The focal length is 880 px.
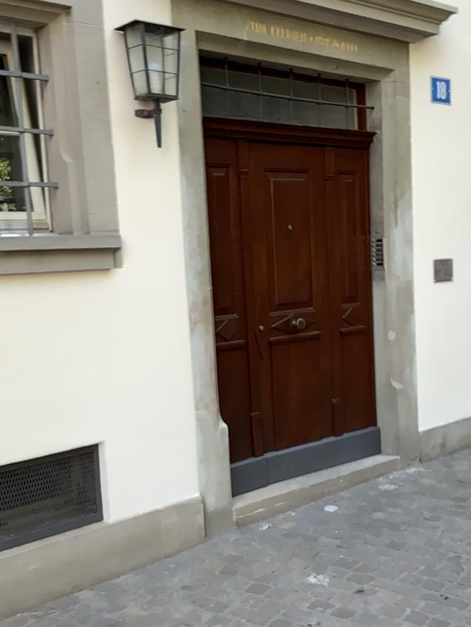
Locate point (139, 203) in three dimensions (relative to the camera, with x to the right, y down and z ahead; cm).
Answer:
(-43, -50, 403)

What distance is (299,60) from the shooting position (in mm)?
4720

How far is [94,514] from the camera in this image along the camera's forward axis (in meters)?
3.95

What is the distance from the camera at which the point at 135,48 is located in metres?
4.00

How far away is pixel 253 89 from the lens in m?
4.67

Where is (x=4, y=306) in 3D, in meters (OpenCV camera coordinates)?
(-0.93, -0.03, 3.59)

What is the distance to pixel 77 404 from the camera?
3818 mm

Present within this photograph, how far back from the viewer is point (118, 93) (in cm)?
392

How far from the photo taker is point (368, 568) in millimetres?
3804

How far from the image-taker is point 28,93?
3866 millimetres

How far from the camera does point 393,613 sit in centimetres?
336

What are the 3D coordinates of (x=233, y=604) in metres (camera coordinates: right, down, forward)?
(-0.01, 1.17, 3.51)

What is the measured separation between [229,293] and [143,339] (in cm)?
73

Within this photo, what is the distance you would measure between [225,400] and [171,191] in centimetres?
116
